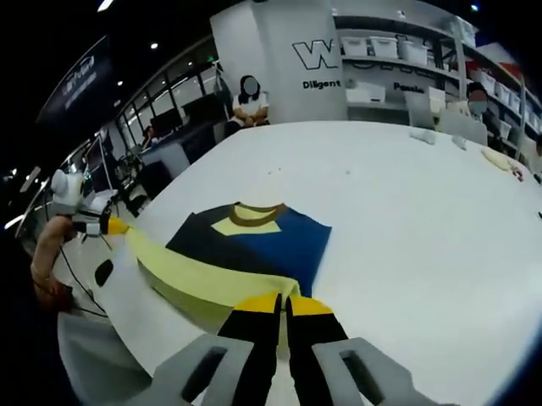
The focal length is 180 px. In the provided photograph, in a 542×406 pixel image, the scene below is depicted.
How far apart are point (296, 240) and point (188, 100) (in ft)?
13.60

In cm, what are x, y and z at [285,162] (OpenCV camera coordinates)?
(1.6, -15.8, 56.1)

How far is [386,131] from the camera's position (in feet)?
2.19

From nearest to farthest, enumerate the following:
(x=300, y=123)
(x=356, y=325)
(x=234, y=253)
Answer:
(x=356, y=325) → (x=234, y=253) → (x=300, y=123)

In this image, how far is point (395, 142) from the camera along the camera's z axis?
0.56 metres

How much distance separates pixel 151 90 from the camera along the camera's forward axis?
2831 millimetres

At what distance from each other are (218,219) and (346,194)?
0.30 meters

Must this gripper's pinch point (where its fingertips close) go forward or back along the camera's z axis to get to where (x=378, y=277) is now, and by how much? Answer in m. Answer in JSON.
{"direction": "forward", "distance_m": 0.101}

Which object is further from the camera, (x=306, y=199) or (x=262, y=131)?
(x=262, y=131)

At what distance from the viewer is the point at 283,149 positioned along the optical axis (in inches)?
25.64

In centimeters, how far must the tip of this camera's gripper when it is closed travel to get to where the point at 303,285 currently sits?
12.7

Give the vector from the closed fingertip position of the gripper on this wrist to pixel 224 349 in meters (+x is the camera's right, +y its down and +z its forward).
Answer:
(-0.033, -0.002, -0.076)

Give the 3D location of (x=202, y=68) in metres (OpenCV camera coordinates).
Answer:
(-1.542, -2.827, 2.427)

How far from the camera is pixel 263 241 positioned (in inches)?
12.80

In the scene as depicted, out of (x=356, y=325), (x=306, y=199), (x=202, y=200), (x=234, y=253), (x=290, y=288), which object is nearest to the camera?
(x=290, y=288)

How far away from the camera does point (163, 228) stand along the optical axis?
432mm

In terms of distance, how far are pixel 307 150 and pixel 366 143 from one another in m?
0.23

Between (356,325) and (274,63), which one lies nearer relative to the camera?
(356,325)

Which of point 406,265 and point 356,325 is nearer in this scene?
point 356,325

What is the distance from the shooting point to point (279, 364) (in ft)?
0.54

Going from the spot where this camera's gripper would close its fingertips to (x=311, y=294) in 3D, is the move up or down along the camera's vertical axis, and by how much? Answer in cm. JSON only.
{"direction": "down", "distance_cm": 6.1}

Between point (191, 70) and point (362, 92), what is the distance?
3.30m

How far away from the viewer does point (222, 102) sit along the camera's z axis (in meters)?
2.13

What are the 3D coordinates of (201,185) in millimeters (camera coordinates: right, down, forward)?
(-276, -91, 571)

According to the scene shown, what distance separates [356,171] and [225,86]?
7.967 ft

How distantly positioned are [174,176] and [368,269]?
8.323 ft

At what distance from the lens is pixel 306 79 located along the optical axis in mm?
1972
